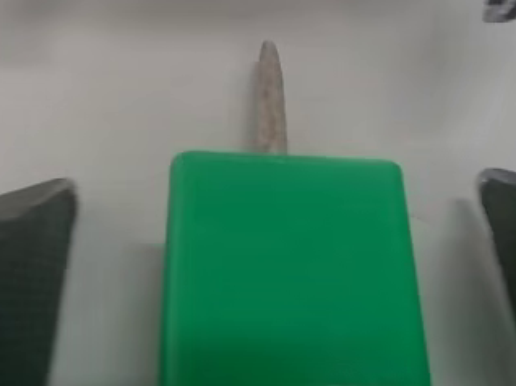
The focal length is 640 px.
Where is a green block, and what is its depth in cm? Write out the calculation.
Location: (292, 313)
Edges: (165, 295), (419, 301)
Size in pixels = √((419 - 165)² + (301 - 295)²) = 254 px
Real size ≈ 2.8 cm
Depth = focal length × real size / size in pixels = 640 × 2.8 / 254 = 7.1 cm
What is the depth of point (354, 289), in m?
0.072
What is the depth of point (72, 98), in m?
0.113
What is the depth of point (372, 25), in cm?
12.7
